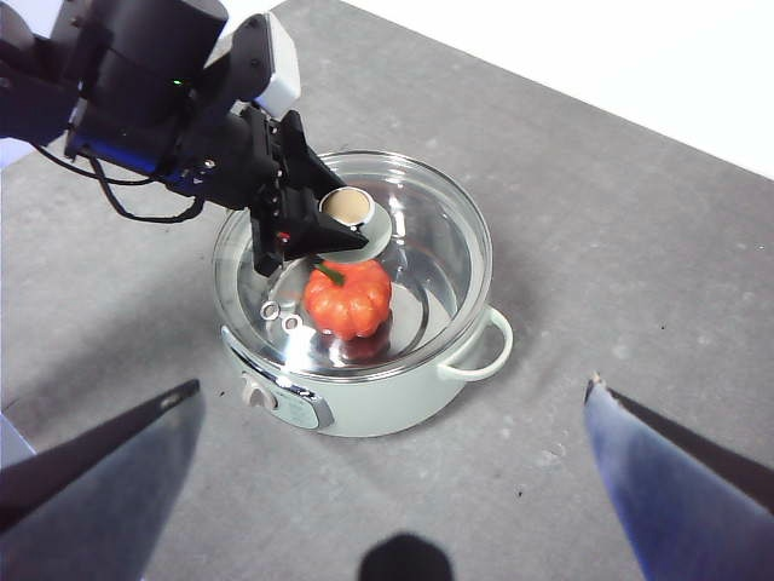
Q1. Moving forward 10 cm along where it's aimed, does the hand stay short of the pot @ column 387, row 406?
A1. Yes

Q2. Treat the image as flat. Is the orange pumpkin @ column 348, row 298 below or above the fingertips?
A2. Above

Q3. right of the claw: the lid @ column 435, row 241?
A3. Yes

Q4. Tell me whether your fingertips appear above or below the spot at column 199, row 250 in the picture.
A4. Below

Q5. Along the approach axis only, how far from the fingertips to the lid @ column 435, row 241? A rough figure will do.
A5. 40 cm

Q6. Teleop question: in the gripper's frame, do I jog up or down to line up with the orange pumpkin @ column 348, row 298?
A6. Down

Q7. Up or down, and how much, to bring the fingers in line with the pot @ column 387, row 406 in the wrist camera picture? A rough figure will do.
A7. Down by 18 cm

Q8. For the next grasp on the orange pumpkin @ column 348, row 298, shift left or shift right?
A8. Left

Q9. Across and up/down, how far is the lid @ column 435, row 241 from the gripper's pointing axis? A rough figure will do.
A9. Right by 4 cm, then down by 8 cm

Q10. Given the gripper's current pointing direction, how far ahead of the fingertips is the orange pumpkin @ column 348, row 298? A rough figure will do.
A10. 33 cm

